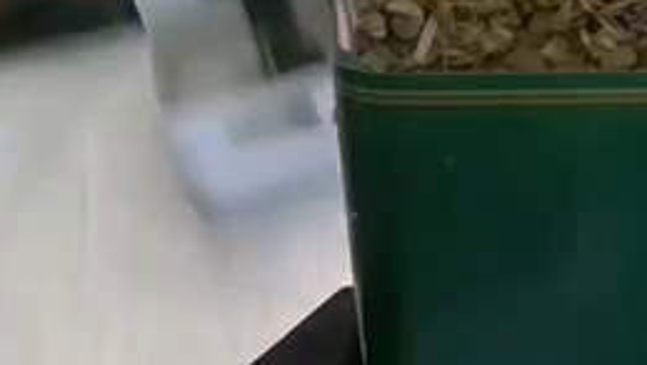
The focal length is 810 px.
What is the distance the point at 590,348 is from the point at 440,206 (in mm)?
23

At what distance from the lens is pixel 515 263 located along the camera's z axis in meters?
0.08

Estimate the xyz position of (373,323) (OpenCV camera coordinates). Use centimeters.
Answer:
(0.6, 1.5, 8.5)

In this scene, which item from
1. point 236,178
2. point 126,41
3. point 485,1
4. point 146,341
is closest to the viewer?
point 485,1

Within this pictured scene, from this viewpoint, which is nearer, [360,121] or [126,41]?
[360,121]

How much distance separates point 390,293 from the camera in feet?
0.27

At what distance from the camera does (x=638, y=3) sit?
6.6 cm

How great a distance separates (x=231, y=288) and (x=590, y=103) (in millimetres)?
432

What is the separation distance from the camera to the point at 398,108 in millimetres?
73

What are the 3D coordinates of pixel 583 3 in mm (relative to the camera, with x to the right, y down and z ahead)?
(22, -15, 66)

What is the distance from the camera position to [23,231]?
0.56m

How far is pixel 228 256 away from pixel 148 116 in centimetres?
17.7

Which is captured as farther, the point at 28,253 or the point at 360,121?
the point at 28,253

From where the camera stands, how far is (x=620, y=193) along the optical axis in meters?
0.07

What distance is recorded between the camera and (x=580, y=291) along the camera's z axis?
0.08 metres

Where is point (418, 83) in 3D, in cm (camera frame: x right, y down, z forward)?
(0.9, -0.9, 7.2)

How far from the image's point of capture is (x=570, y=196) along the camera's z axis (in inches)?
2.91

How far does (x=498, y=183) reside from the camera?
0.244ft

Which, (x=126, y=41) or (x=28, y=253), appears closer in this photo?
(x=28, y=253)

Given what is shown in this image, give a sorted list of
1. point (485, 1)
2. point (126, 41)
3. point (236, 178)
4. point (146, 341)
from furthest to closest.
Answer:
point (126, 41) → point (236, 178) → point (146, 341) → point (485, 1)

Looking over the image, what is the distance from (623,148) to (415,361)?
3.1cm
